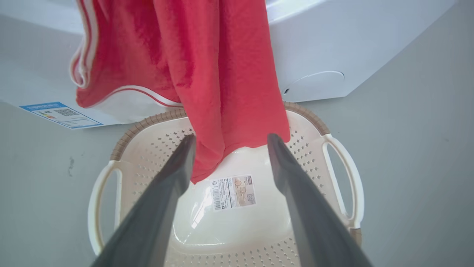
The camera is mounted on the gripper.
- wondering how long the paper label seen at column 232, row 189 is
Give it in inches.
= 3.2
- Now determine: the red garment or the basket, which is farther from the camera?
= basket
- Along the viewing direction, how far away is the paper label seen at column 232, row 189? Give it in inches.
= 14.1
